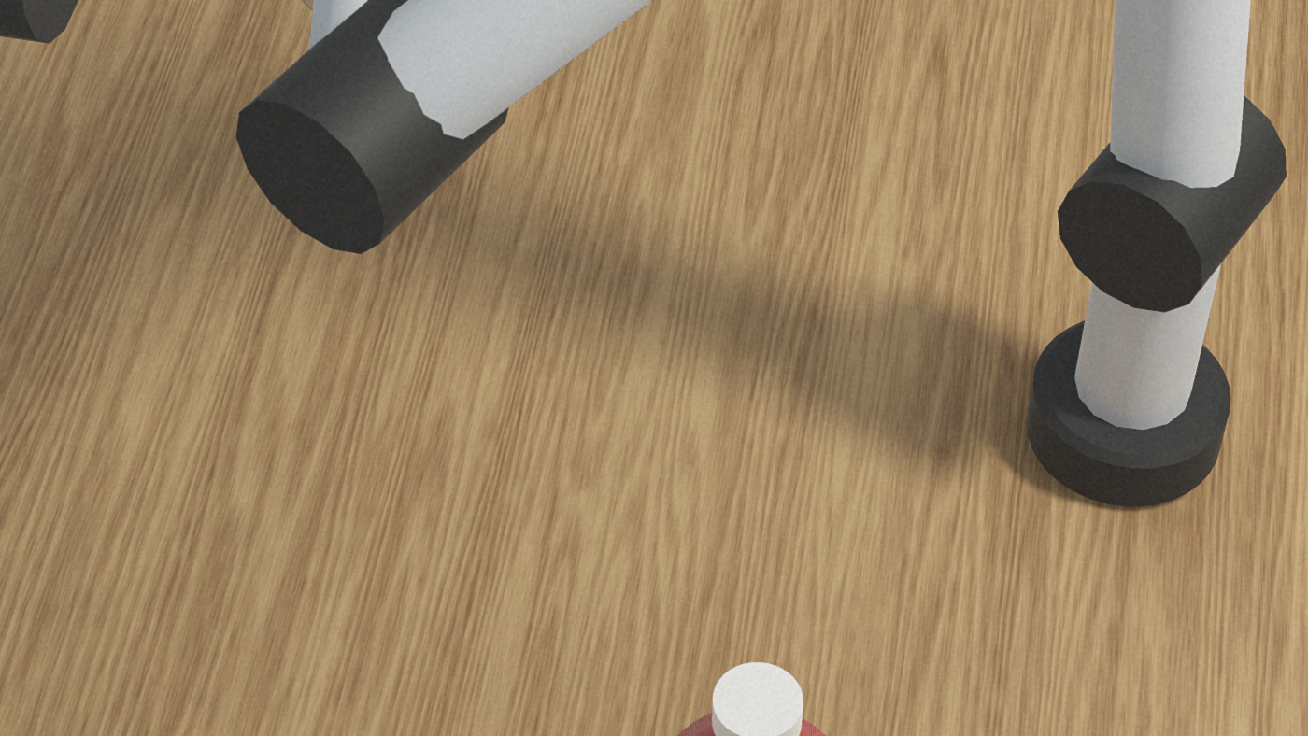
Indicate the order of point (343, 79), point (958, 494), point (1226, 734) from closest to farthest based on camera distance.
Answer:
point (343, 79) → point (1226, 734) → point (958, 494)

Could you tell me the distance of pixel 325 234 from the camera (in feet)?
3.264

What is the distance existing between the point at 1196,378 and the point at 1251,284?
99 mm

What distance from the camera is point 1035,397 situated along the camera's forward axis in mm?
1243

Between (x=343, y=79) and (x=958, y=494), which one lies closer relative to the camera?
(x=343, y=79)

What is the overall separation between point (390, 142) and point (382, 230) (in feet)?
0.099

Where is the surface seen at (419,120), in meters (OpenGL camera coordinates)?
(-0.078, 0.082, -0.968)

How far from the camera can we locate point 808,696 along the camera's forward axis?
1.184 meters

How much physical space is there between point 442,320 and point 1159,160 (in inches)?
14.02

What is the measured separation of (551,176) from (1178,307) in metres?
0.346

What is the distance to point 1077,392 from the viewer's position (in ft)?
4.067

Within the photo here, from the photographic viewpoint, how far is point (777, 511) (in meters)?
1.243

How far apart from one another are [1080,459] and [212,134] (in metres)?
0.444

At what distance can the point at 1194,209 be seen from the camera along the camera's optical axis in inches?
43.73

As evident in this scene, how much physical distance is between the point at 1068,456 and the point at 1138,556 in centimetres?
5.1

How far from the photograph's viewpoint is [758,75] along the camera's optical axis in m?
1.408

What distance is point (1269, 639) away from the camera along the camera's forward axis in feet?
3.945

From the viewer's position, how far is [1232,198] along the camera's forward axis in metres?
1.125

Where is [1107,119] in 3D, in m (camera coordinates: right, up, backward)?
(0.216, 0.119, -1.391)

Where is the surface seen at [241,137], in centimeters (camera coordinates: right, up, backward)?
(-13.9, 7.8, -98.6)

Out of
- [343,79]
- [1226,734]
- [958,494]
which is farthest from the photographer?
[958,494]

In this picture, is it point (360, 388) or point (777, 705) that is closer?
point (777, 705)

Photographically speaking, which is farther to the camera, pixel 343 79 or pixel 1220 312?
pixel 1220 312
